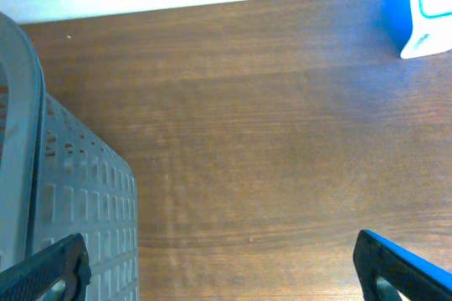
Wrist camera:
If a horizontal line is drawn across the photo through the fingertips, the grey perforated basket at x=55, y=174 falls above it.
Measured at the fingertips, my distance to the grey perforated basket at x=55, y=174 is 15.3 centimeters.
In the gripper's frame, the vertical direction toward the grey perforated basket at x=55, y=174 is down.
